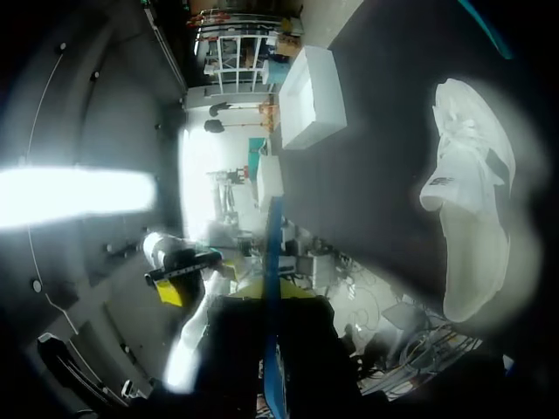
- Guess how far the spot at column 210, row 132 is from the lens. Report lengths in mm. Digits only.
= 4262
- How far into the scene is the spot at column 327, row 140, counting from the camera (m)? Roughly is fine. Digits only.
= 0.58
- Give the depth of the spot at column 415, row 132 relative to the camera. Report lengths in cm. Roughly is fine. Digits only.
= 23
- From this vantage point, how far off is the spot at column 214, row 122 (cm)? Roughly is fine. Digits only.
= 422
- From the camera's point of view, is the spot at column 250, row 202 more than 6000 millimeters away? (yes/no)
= no
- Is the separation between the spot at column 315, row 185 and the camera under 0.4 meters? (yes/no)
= no
